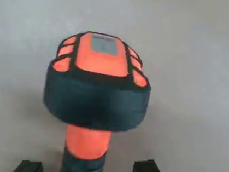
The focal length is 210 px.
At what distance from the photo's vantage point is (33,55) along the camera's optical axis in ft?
0.66

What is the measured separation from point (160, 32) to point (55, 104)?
13.9cm

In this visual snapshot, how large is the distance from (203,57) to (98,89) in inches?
5.83

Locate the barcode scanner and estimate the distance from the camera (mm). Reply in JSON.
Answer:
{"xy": [96, 89], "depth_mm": 120}

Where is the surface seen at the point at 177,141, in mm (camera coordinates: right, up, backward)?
(68, -60, -228)

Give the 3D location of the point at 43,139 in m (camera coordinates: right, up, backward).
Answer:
(-0.072, -0.053, -0.207)

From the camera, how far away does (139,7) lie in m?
0.21

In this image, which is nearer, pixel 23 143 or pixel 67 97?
pixel 67 97

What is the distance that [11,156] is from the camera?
8.04 inches

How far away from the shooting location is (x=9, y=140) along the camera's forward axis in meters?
0.20

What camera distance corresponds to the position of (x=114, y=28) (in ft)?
0.69

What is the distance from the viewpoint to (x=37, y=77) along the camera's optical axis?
7.97 inches

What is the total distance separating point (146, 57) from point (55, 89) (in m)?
0.12

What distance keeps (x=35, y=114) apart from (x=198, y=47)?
17.8 cm

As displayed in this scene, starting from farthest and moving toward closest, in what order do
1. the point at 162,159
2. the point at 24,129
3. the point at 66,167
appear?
the point at 162,159, the point at 24,129, the point at 66,167

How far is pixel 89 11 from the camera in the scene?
0.20 meters

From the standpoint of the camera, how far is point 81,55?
0.470 feet

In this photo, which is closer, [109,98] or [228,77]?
[109,98]
